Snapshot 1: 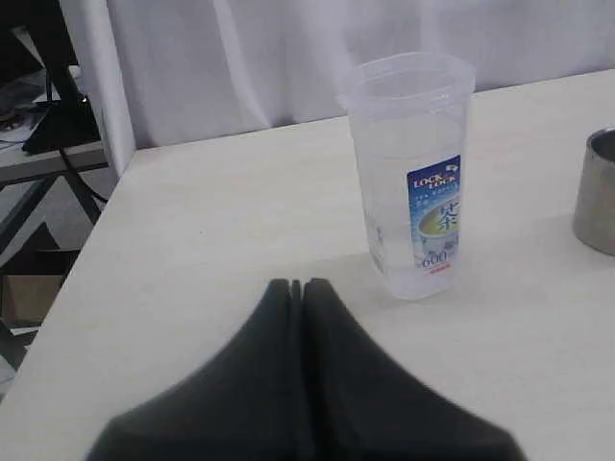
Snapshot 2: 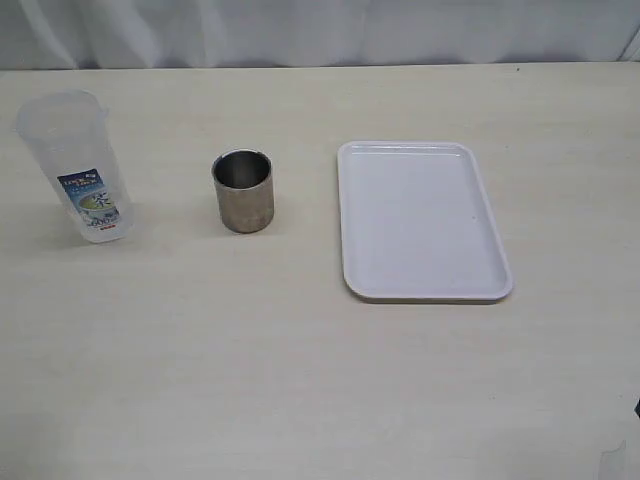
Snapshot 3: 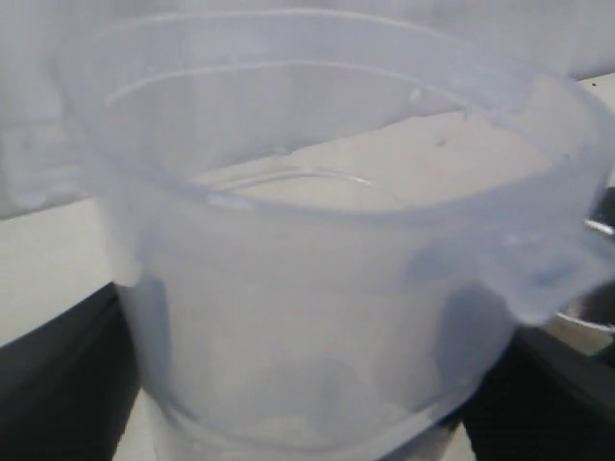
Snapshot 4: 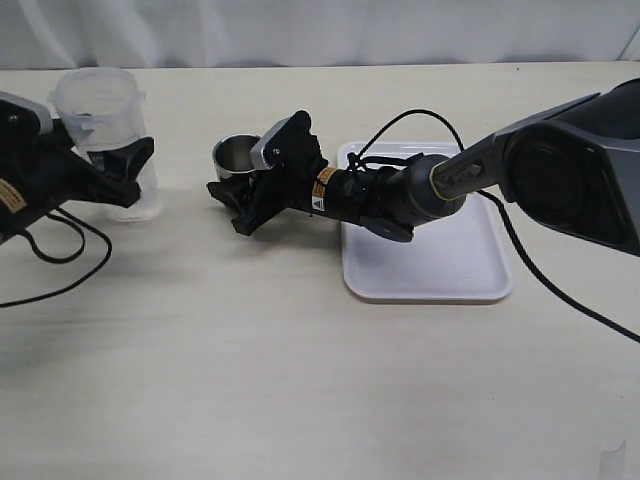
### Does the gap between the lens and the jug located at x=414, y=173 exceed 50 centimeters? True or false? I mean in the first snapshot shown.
false

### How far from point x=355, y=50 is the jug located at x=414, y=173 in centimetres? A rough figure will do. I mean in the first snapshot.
38

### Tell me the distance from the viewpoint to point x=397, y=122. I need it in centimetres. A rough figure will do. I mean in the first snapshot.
28

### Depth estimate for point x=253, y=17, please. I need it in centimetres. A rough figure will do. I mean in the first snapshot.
59

